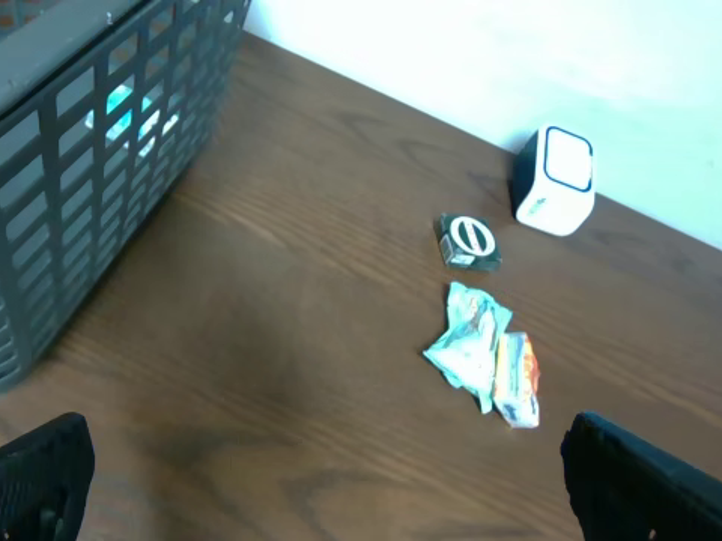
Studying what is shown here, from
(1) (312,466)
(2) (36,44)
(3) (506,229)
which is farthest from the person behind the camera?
(3) (506,229)

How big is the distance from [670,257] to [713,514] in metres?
0.797

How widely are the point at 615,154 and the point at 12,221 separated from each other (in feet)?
2.468

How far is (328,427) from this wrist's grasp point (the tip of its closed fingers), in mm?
318

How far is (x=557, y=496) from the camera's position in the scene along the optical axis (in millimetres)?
443

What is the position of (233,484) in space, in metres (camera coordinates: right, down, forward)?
(-0.092, 0.155, 0.346)

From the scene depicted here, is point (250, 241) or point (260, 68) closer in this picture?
point (250, 241)

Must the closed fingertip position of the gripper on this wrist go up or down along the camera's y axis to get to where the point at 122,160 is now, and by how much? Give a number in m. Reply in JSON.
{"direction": "up", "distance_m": 0.100}

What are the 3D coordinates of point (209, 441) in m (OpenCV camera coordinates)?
(-0.113, 0.127, 0.356)

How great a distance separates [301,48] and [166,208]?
35.8cm

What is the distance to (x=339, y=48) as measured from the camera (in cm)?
68.0

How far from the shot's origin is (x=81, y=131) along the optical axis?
0.757ft

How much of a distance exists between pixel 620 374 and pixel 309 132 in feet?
1.500

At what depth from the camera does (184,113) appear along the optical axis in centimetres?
35.7

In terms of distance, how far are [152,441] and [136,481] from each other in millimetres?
29

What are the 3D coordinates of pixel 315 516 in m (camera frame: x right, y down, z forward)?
(-0.034, 0.180, 0.355)

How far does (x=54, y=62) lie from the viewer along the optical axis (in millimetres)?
158

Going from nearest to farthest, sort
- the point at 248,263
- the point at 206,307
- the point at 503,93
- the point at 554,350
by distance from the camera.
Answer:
the point at 206,307
the point at 248,263
the point at 554,350
the point at 503,93

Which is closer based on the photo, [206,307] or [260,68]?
[206,307]

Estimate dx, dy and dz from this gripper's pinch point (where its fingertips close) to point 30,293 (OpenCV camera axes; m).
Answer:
(-0.165, -0.022, 0.147)

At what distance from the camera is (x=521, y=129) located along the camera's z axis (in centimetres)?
72.5

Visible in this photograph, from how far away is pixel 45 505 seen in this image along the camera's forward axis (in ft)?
0.265

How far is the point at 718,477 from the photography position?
0.529 meters

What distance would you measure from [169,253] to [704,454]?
587mm

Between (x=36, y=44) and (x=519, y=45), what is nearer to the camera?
(x=36, y=44)

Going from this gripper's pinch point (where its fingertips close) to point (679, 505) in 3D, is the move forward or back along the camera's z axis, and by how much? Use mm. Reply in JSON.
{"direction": "back", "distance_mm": 28}

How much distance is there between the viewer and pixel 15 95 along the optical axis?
0.145 metres
